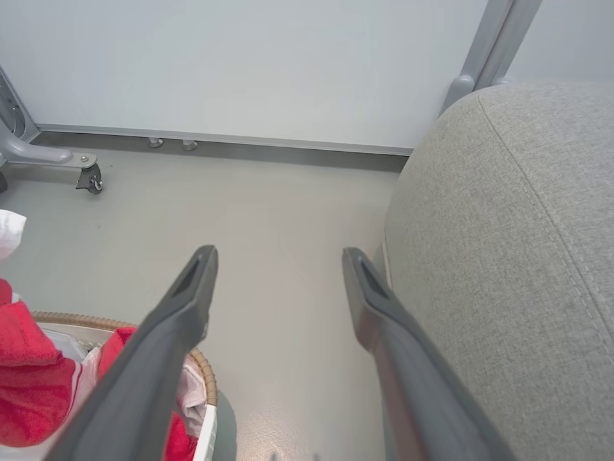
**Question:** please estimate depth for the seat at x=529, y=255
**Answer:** 0.220 m.

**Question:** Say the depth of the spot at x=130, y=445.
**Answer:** 0.049 m.

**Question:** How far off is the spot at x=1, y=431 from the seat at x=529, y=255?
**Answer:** 0.361 m.

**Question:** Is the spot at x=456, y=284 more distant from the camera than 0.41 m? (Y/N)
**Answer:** N.

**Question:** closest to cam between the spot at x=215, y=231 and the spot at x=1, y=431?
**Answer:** The spot at x=1, y=431.

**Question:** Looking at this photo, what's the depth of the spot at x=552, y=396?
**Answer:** 0.178 m.

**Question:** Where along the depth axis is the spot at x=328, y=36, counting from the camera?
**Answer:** 0.542 m.

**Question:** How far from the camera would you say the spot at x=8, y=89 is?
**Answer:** 0.608 m.

